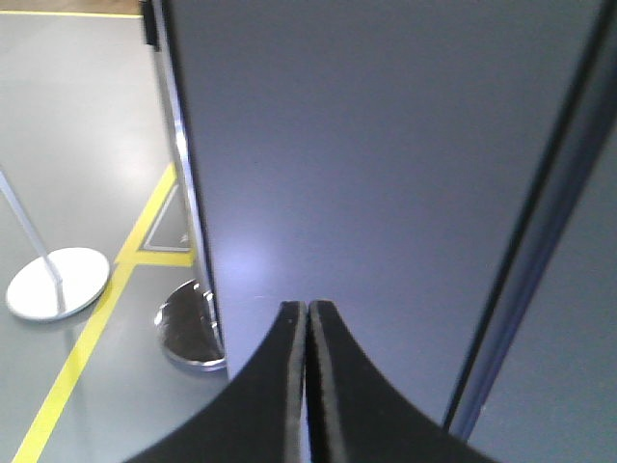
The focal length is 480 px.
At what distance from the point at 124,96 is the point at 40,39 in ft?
4.086

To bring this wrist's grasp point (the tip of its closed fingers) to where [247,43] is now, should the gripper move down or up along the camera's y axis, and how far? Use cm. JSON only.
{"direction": "up", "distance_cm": 19.1}

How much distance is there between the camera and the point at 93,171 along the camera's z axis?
1970 millimetres

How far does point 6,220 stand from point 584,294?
1826 mm

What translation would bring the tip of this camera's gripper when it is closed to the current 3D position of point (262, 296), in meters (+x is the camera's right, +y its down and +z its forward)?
(-0.066, 0.084, 0.550)

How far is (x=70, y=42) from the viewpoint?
10.337 feet

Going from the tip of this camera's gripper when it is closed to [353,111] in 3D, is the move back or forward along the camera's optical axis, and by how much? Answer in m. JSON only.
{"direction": "forward", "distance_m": 0.365}

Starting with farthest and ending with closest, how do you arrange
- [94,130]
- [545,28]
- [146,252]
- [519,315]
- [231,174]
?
[94,130]
[146,252]
[519,315]
[231,174]
[545,28]

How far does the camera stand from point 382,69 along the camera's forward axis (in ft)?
1.496

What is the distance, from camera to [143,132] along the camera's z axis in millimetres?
2217

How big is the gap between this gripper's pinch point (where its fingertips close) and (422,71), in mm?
390

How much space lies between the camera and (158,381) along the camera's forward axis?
1.211m

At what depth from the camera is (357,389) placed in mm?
78

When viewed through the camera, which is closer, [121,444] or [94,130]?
[121,444]

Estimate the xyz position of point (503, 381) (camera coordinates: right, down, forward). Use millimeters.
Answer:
(309, 263, 762)

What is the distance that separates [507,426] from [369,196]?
1.853 feet

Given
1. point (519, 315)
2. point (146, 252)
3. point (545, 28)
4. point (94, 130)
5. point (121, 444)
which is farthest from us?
point (94, 130)

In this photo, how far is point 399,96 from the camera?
473 mm

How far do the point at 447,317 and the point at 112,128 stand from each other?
2007 millimetres

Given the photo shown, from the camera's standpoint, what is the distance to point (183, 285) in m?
1.411

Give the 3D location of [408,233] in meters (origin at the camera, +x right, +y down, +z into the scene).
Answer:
(0.122, 0.022, 0.584)

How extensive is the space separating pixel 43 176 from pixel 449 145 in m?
1.901

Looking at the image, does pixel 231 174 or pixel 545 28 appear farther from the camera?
pixel 231 174

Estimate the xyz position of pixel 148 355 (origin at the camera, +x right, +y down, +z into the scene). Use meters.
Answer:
(-0.426, 0.372, 1.271)

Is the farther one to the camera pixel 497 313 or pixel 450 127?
pixel 497 313

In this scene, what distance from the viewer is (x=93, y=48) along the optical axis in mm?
3066

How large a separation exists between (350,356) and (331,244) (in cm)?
51.2
